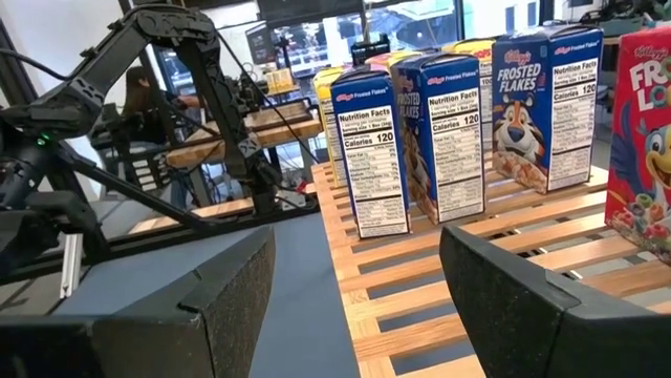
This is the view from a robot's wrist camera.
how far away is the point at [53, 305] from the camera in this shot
~23.1 inches
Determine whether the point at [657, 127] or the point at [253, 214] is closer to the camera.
The point at [657, 127]
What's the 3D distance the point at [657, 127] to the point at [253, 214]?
~26.1 inches
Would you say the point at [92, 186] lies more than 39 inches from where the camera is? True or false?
False
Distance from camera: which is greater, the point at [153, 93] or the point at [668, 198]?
The point at [153, 93]
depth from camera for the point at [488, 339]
~3.2 inches
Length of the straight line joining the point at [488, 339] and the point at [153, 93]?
~76.0 inches
